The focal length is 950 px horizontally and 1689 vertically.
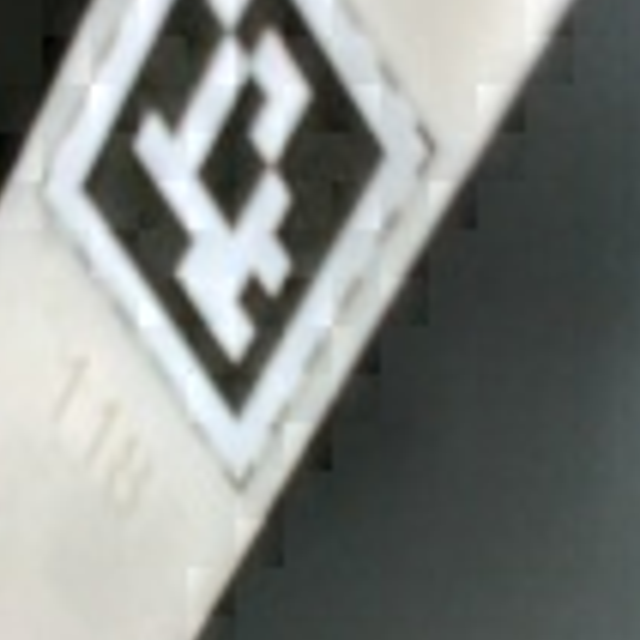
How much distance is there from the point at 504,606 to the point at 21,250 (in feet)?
0.24

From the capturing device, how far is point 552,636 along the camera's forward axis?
13.2cm

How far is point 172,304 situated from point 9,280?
0.049 ft

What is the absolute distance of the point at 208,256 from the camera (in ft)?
0.28

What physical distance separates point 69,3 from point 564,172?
6.0cm

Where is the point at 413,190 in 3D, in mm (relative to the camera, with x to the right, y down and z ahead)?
(8, -6, 87)

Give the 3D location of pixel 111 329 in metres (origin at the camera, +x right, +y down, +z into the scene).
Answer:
(-0.019, 0.000, 0.087)

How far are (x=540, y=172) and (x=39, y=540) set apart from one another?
2.56 inches

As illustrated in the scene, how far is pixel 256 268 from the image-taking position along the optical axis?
0.09 metres

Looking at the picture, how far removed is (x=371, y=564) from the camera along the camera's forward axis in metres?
0.13

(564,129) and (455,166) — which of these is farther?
(564,129)

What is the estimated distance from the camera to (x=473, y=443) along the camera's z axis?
0.13 metres

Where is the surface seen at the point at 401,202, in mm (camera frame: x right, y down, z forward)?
(7, -6, 87)

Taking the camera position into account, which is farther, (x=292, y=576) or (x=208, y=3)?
(x=292, y=576)

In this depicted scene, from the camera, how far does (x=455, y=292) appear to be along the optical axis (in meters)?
0.12

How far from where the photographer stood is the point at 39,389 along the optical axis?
87 millimetres

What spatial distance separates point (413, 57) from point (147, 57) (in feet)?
0.07

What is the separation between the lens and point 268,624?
12.8 centimetres

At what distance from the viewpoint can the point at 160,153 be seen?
0.08 meters

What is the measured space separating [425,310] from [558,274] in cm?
1.6
